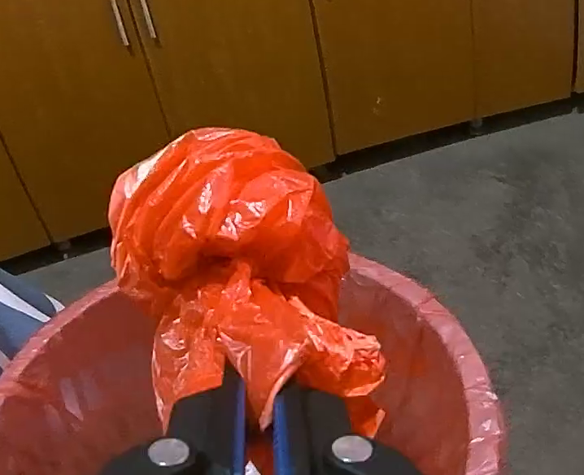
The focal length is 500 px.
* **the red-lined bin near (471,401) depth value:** 21.1 cm
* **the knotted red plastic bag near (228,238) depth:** 12.1 cm
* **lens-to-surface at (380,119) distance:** 122.0 cm
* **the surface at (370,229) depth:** 111.7 cm
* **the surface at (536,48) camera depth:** 119.3 cm
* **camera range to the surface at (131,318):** 32.8 cm
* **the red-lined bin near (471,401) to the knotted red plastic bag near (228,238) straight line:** 15.2 cm
